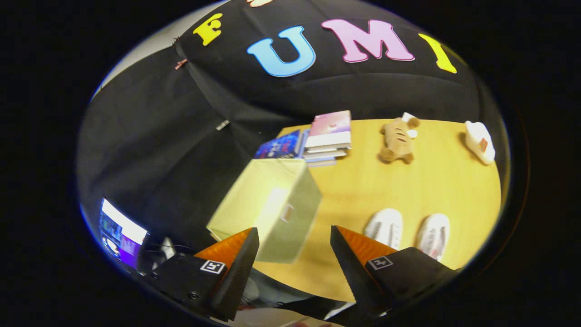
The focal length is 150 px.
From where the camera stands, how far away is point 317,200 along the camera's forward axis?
0.41 metres

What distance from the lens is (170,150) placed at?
0.67m

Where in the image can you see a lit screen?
[120, 232]

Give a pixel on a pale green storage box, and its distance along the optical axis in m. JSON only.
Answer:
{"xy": [268, 206], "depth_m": 0.506}

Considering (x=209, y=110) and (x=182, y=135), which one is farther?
(x=209, y=110)

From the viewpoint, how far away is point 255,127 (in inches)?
39.38

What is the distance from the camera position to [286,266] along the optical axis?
32.5cm

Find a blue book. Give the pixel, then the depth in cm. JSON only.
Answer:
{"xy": [280, 146], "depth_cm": 64.4}

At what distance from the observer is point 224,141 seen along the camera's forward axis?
946 millimetres

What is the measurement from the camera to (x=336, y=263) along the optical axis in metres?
0.28

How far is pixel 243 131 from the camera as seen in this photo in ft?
3.27

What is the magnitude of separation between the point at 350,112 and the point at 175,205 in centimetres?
117.3

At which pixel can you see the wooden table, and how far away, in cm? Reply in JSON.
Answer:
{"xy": [386, 190], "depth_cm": 36.6}

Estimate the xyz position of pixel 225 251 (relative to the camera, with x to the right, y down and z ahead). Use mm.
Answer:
(-52, 71, 87)

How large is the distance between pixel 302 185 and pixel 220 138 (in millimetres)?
849

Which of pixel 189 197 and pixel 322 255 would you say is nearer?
pixel 322 255

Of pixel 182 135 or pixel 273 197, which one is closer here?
pixel 273 197

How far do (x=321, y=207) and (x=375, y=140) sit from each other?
369 mm

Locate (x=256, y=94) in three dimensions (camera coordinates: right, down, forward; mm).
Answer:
(-231, -518, 769)

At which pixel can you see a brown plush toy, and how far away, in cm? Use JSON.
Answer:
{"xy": [397, 140], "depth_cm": 39.0}

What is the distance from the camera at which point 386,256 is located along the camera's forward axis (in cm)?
6.4

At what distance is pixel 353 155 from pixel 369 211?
0.26 metres
